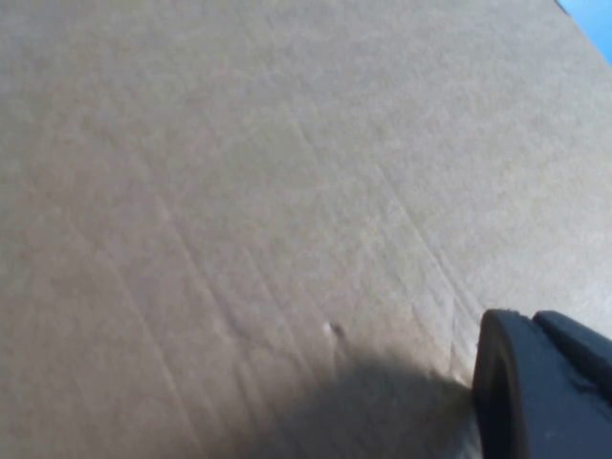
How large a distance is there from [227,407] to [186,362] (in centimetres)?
1.1

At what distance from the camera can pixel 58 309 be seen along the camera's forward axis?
0.338 ft

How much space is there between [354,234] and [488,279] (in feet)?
0.123

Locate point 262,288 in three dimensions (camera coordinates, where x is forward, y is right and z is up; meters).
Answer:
(0.121, -0.010, -0.011)

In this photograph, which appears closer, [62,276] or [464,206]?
[62,276]

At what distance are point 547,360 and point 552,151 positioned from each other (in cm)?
11.1

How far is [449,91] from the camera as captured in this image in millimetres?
180

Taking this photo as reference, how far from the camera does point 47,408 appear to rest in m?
0.095

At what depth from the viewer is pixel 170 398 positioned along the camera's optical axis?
103mm

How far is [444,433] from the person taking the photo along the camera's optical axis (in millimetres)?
122

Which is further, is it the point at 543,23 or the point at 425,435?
the point at 543,23

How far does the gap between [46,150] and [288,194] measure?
0.168 ft

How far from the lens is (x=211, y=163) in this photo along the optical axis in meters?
0.131

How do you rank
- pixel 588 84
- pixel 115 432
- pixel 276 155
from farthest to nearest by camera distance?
pixel 588 84 → pixel 276 155 → pixel 115 432

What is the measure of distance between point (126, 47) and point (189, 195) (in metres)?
0.041

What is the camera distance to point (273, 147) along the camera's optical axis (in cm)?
14.0

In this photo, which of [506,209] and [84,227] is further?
[506,209]

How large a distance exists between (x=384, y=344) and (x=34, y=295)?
2.75 inches

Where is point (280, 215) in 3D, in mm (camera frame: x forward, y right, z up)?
(131, -6, 4)

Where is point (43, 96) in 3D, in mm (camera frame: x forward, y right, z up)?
(122, -55, 29)

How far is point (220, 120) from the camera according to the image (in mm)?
137

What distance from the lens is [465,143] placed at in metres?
0.171

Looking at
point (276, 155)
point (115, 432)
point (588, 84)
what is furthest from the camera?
point (588, 84)
